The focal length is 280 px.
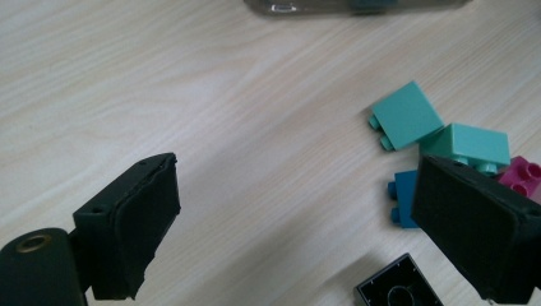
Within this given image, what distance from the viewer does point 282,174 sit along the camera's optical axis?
170mm

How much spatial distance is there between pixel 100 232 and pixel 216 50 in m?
0.165

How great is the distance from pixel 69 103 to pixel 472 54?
292 millimetres

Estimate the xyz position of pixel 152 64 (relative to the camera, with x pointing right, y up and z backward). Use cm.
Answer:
(-8.2, 6.2, -19.1)

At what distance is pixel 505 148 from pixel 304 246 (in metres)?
0.122

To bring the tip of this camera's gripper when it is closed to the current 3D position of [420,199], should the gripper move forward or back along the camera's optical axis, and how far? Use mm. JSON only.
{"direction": "back", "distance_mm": 22}

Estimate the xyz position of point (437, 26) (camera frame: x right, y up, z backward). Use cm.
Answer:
(13.4, 10.2, -22.1)

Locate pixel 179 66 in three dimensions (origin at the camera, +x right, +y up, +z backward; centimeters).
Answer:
(-6.3, 6.0, -19.2)

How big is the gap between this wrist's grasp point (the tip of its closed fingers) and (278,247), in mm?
62

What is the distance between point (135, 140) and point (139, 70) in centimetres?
5.2

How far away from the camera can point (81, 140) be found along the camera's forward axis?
0.170 metres

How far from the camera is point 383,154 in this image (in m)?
0.178

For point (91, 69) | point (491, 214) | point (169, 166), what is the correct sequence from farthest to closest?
point (91, 69)
point (169, 166)
point (491, 214)

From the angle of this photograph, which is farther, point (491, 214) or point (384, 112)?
point (384, 112)

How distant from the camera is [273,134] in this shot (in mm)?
179

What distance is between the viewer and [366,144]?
7.09 inches

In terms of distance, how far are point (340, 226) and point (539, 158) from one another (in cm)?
14.6

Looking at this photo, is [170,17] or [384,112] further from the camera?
[170,17]

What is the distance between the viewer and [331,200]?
16.6 centimetres

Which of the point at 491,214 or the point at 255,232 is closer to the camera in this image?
the point at 491,214

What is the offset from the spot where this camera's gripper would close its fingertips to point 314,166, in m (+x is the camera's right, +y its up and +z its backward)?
(0.018, -0.001, -0.059)

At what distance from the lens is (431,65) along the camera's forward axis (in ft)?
0.677

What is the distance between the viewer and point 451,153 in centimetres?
14.8

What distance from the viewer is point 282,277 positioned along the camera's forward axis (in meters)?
0.149

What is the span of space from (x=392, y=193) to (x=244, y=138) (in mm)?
96

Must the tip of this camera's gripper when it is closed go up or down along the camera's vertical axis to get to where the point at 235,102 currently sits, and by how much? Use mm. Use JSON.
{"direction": "up", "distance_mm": 41}

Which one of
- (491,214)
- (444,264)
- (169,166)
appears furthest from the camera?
(444,264)
